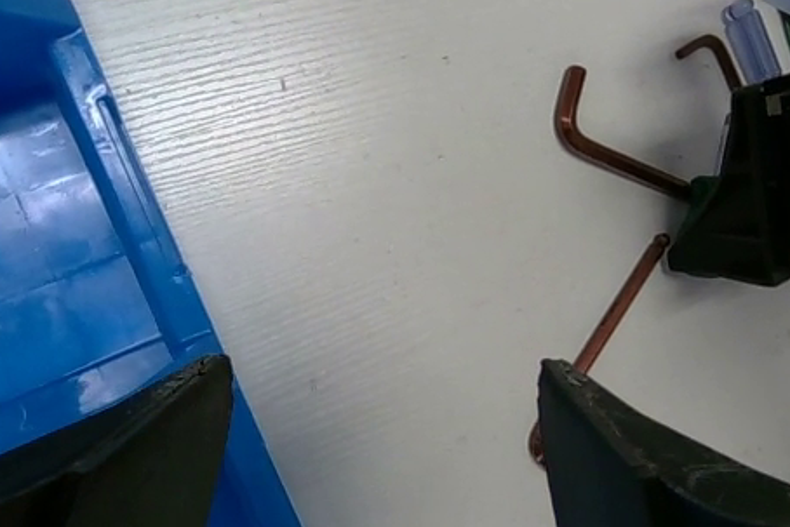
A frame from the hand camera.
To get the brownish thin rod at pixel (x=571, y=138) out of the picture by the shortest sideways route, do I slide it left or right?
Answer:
right
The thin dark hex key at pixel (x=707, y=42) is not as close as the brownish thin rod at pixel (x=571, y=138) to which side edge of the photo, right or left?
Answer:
left
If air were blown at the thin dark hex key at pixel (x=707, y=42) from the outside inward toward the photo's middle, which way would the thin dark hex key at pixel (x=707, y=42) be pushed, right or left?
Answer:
left
